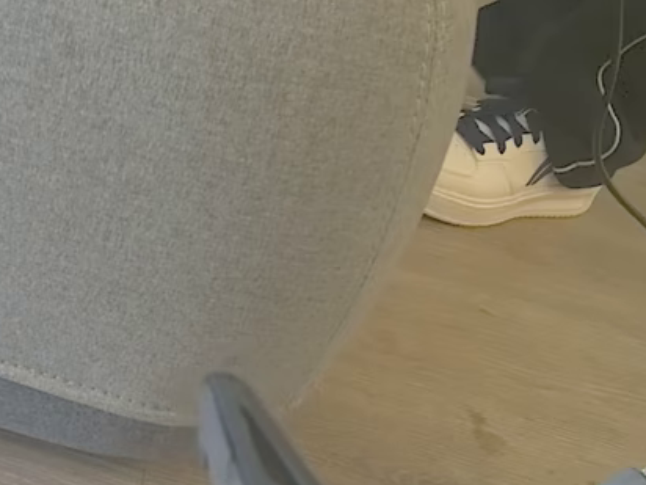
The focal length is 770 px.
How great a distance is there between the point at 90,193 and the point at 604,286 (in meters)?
0.714

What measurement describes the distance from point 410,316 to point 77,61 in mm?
514

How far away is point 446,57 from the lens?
31.4cm

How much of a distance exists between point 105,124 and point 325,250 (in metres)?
0.103

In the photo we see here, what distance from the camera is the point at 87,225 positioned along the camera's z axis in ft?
0.946

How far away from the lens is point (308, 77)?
0.915 ft

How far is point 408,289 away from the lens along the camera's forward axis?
760mm

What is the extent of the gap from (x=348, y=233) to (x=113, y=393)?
0.128 meters

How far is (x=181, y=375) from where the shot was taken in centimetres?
34.0

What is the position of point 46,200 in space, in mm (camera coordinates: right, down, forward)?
(-102, -17, 281)

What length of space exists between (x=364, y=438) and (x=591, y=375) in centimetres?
26.7

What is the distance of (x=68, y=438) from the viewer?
1.277 ft

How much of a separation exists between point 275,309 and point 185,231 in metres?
0.058

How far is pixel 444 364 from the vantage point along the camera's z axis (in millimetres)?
693

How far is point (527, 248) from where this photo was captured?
90.4 centimetres

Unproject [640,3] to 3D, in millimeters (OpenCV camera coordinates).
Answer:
(265, -206, 798)

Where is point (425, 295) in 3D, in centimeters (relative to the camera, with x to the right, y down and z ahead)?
(8.8, 5.0, 76.4)

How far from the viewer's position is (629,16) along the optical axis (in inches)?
31.80
